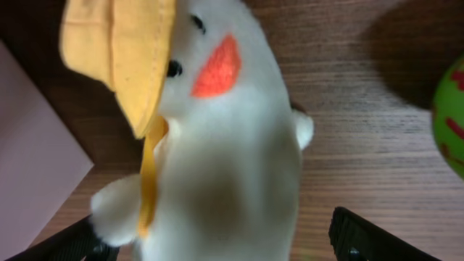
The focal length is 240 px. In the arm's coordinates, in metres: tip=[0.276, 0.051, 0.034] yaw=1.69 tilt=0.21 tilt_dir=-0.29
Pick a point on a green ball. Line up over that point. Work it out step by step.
Green ball: pixel (448, 101)
Going straight down, the gripper lands at: (237, 142)
Offset right in the picture ~ 0.072 m
Offset up in the picture ~ 0.046 m
Picture right, in the arm's axes = (cos(yaw), sin(yaw)) = (cos(1.69), sin(1.69)) = (-0.119, 0.993)
Picture up, in the arm's axes = (-sin(yaw), cos(yaw)) = (-0.993, -0.119)
Move = offset right * picture right + offset up * picture up = 0.072 * (-0.119, 0.993) + 0.046 * (-0.993, -0.119) = (-0.054, 0.066) m
New position = tip + move = (0.276, 0.051) + (-0.054, 0.066) = (0.222, 0.117) m
Length of the move = sqrt((-0.054)**2 + 0.066**2) = 0.085 m
Lined up before the move (within 0.02 m)? 0.085 >= 0.02, so no
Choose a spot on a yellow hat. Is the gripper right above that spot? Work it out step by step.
Yellow hat: pixel (117, 31)
Going straight down, the gripper lands at: (237, 142)
Offset right in the picture ~ -0.028 m
Offset up in the picture ~ 0.070 m
Picture right, in the arm's axes = (cos(yaw), sin(yaw)) = (cos(1.69), sin(1.69)) = (-0.119, 0.993)
Picture up, in the arm's axes = (-sin(yaw), cos(yaw)) = (-0.993, -0.119)
Move = offset right * picture right + offset up * picture up = -0.028 * (-0.119, 0.993) + 0.070 * (-0.993, -0.119) = (-0.066, -0.036) m
New position = tip + move = (0.276, 0.051) + (-0.066, -0.036) = (0.210, 0.015) m
Length of the move = sqrt((-0.066)**2 + (-0.036)**2) = 0.075 m
Lined up (within 0.02 m)? 0.075 >= 0.02, so no
